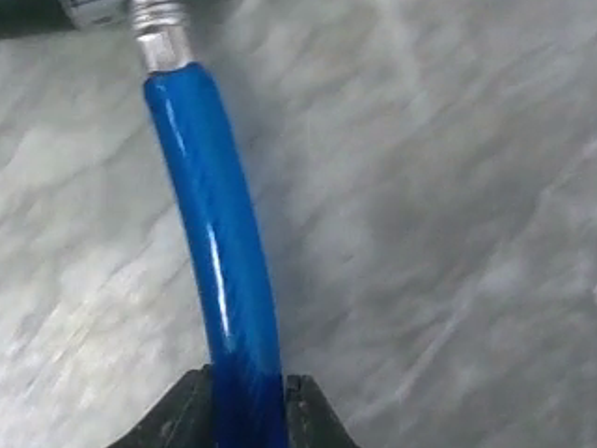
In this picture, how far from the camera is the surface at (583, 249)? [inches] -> 5.8
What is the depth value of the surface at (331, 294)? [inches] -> 6.0
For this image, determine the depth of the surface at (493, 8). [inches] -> 5.8
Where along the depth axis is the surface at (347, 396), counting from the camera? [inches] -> 6.0
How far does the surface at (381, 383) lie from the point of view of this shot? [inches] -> 5.9
